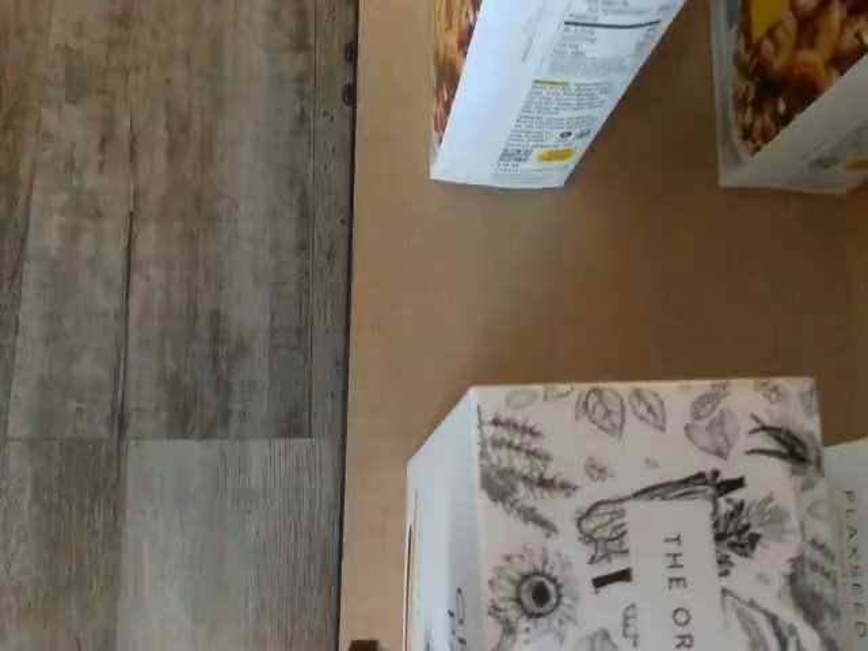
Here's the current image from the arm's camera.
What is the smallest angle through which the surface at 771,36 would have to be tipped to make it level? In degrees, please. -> 89°.
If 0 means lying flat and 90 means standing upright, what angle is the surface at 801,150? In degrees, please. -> 88°.
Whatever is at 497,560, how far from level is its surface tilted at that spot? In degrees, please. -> 16°.
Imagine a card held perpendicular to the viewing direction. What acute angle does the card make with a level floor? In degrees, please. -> 15°.
